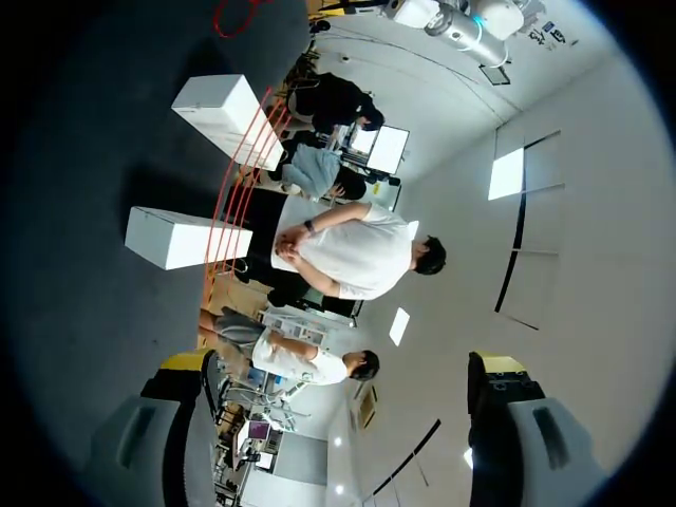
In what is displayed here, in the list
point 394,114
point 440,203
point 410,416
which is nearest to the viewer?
point 410,416

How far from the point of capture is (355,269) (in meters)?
1.001

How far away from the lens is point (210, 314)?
1.332m

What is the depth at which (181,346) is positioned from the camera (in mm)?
433

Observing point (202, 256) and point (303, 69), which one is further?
point (303, 69)

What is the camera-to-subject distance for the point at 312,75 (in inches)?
51.62

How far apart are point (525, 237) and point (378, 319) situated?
3926mm

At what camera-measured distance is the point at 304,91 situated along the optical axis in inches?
52.02

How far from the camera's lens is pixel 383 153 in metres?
2.328

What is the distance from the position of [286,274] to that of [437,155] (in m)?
3.741

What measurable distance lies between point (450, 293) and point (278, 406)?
2827mm

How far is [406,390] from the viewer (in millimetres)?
2617

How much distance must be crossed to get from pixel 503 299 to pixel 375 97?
3085mm

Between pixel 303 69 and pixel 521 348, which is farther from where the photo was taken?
pixel 303 69

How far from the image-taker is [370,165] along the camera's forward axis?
92.65 inches

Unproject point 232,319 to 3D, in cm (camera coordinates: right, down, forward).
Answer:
(-74.9, 41.3, 133.4)

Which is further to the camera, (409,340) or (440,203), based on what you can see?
(440,203)

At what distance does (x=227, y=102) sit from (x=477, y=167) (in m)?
3.419

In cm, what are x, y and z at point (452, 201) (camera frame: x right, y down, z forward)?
(177.4, -93.3, 324.4)

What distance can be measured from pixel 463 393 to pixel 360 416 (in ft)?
9.024

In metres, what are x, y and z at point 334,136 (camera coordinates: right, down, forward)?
(-0.082, -1.049, 1.719)

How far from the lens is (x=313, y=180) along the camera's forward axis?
1289 mm

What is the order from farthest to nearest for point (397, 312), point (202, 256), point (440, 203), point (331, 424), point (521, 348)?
point (331, 424) > point (397, 312) > point (440, 203) > point (521, 348) > point (202, 256)
